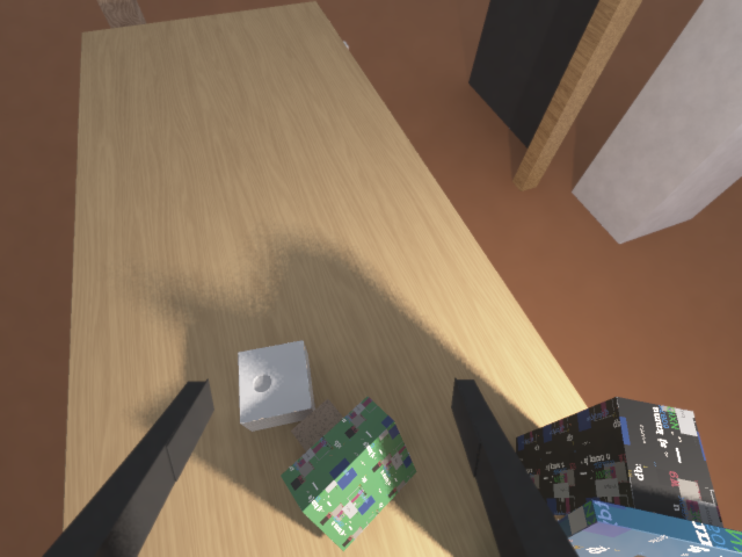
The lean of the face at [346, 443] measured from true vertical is 64°.
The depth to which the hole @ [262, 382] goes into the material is 7 millimetres.
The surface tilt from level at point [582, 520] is 90°.
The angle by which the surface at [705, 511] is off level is 0°.
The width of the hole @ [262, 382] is 22 millimetres.
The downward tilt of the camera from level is 58°.
